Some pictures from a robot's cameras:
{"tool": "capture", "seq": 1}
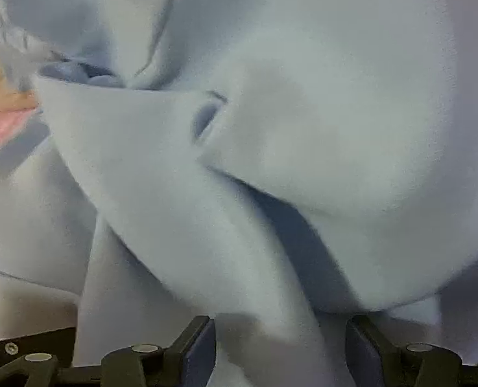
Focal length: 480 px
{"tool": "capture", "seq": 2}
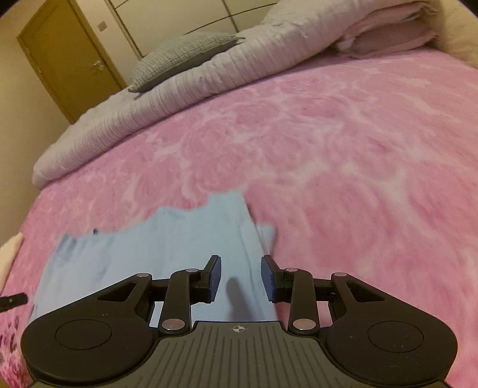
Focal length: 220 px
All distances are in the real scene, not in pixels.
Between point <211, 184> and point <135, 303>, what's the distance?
0.28 metres
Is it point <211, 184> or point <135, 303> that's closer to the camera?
point <135, 303>
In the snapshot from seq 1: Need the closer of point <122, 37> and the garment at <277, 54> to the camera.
the garment at <277, 54>
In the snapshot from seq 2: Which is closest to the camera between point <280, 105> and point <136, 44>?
point <280, 105>
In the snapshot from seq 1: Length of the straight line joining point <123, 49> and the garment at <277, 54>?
0.12 metres
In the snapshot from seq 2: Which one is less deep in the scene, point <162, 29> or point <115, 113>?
point <115, 113>
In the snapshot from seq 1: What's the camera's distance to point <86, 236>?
0.23 metres
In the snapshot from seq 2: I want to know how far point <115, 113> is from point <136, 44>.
1.31 metres
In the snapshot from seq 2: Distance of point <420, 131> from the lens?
0.23 metres
